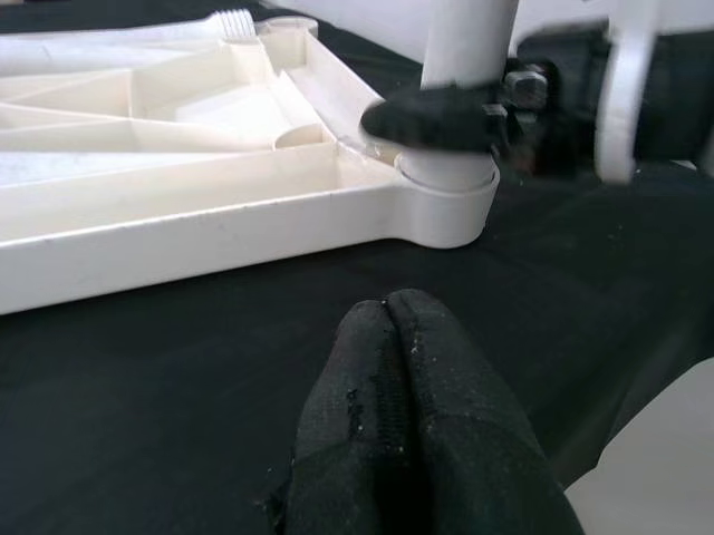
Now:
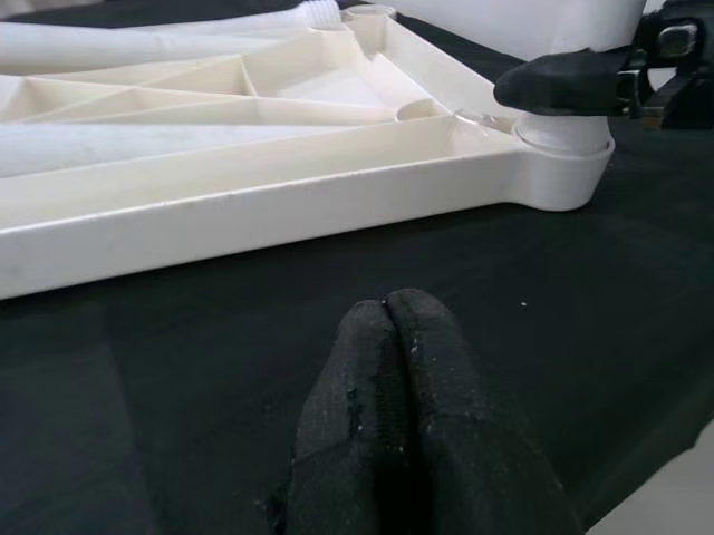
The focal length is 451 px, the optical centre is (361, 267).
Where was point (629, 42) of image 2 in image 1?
[498, 78]
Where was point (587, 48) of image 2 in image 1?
[453, 85]
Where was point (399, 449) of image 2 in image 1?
on the gripper
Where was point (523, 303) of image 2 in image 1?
hidden
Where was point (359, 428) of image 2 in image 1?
on the gripper
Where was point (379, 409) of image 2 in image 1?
on the gripper
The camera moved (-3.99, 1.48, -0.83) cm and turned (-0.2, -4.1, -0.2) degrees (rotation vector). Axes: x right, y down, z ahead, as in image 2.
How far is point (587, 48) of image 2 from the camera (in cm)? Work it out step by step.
Match in image 1: (453, 85)
Lens distortion: small
Without the rotation = (453, 85) rotated by (0.2, 4.1, 0.2) degrees = (488, 80)
Parallax in x = 488 - 587 = -99 px
Pixels from centre = 488 - 361 = 127 px
Depth = (focal length · move right - pixels from centre · move ahead) / parallax = (451 · (-3.99) - 127 · (-0.83)) / (-99) = (-1799.49 - (-105.41)) / (-99) = -1694.08 / (-99) = 17.1 cm
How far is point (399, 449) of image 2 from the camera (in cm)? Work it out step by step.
Match in image 1: it moves with the camera, so can't triangulate
Depth ≈ 5.8 cm
